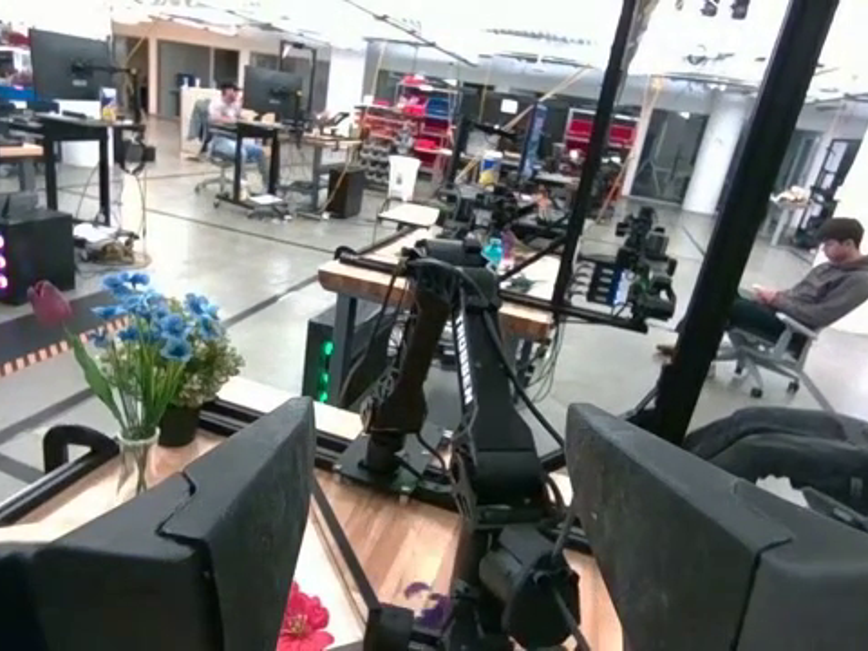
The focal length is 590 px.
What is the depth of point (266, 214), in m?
5.762
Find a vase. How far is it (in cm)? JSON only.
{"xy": [136, 445], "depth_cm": 69.6}
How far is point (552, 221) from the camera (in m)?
2.981
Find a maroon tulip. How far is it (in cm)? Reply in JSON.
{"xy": [49, 301], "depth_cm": 64.6}
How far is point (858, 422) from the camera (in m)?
2.091
